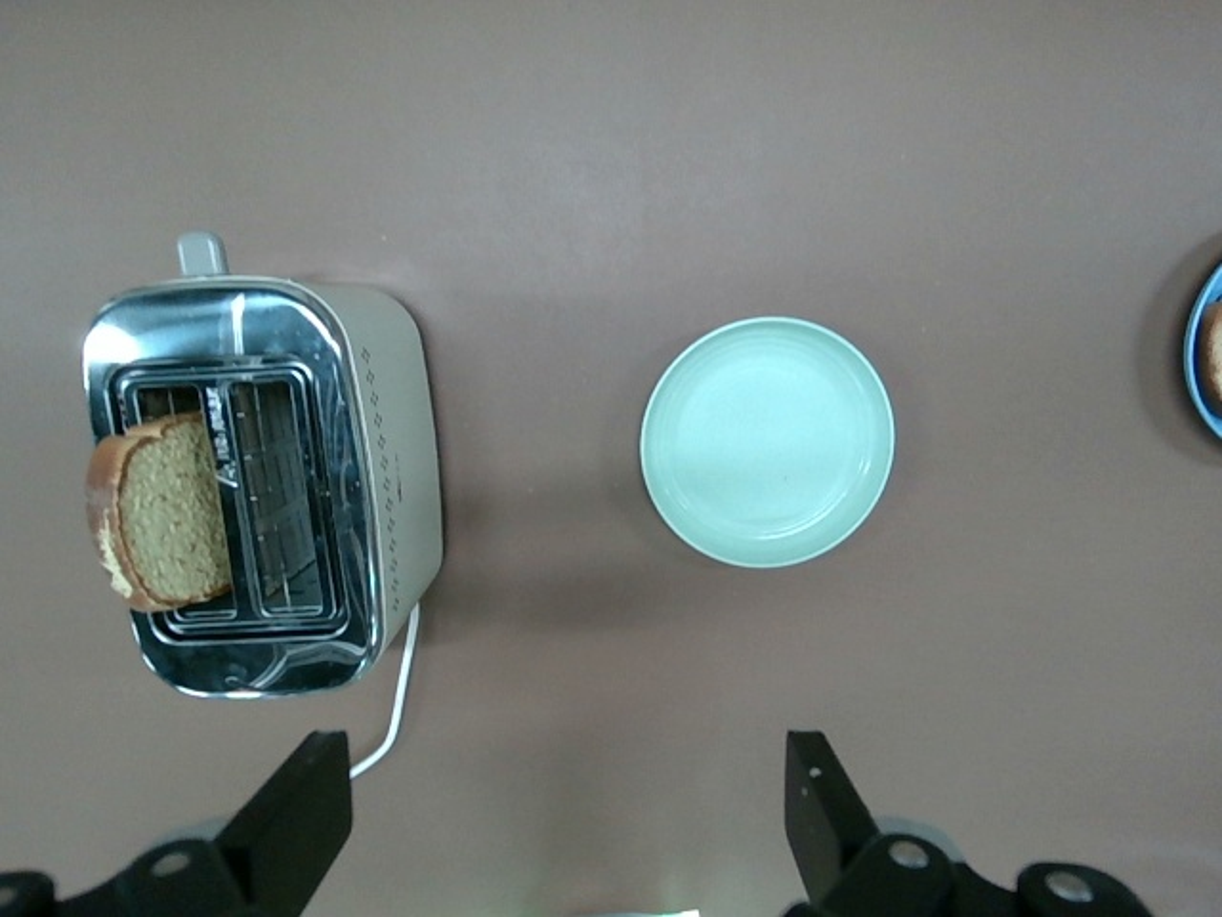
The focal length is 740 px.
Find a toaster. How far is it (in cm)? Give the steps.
Pixel: (302, 377)
Edges: (241, 276), (300, 692)
Apparent span = sqrt((300 - 241)**2 + (692 - 276)**2) = 420 px
Physical span ~ 24.7 cm
Depth = focal length * physical span / apparent span = 740 * 24.7 / 420 = 43.5 cm
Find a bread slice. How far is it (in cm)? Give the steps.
Pixel: (149, 482)
Edges: (141, 425), (169, 608)
Apparent span = sqrt((169 - 141)**2 + (608 - 425)**2) = 185 px
Physical span ~ 10.2 cm
Depth = focal length * physical span / apparent span = 740 * 10.2 / 185 = 40.8 cm
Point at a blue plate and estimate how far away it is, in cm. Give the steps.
Pixel: (770, 425)
Edges: (676, 533), (859, 351)
Apparent span = sqrt((859 - 676)**2 + (533 - 351)**2) = 258 px
Physical span ~ 20.1 cm
Depth = focal length * physical span / apparent span = 740 * 20.1 / 258 = 57.7 cm
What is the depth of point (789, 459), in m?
0.600
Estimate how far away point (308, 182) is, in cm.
56.1
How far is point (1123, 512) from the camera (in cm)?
61.5
